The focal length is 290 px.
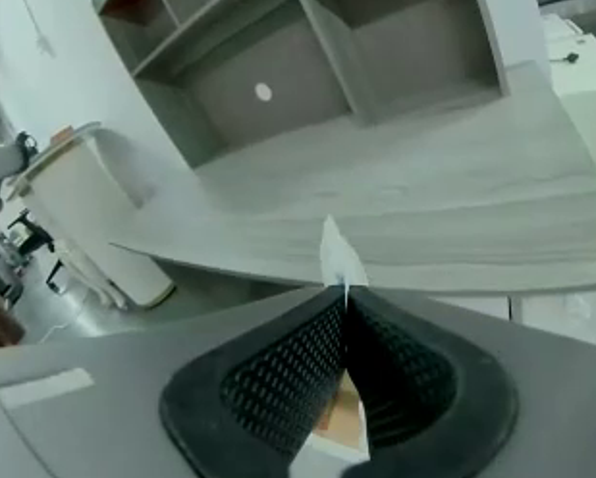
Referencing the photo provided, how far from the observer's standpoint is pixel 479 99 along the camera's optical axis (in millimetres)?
355

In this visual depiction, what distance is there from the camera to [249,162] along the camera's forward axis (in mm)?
663

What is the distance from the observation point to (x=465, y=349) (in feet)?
0.225

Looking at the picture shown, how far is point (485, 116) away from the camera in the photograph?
1.046 feet

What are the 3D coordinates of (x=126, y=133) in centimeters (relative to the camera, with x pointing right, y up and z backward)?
(-84.5, 45.2, -127.1)

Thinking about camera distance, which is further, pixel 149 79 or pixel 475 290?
pixel 149 79

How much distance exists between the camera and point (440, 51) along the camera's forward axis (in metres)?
0.410

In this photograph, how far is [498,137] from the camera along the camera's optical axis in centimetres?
27.9

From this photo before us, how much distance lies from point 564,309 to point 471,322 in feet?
3.035

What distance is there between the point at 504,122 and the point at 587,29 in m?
2.850

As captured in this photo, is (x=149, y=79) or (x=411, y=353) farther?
(x=149, y=79)

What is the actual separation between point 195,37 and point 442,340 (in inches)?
33.26

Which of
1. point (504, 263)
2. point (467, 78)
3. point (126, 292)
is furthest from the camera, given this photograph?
point (126, 292)

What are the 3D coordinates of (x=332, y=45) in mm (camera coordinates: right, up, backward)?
(50, 316, -405)

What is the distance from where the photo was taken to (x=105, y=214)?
112.9 centimetres

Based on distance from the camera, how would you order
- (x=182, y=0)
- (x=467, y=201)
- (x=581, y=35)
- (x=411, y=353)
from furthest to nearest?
(x=581, y=35) > (x=182, y=0) > (x=467, y=201) > (x=411, y=353)

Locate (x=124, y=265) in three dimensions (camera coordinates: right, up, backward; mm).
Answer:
(-725, -139, -1205)

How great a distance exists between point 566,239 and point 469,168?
5.35 inches

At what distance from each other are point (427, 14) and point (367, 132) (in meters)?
0.247

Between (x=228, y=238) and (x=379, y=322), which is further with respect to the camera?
(x=228, y=238)

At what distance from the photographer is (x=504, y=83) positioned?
1.017 ft

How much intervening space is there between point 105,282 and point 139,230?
34.91 inches

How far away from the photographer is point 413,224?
0.887 feet
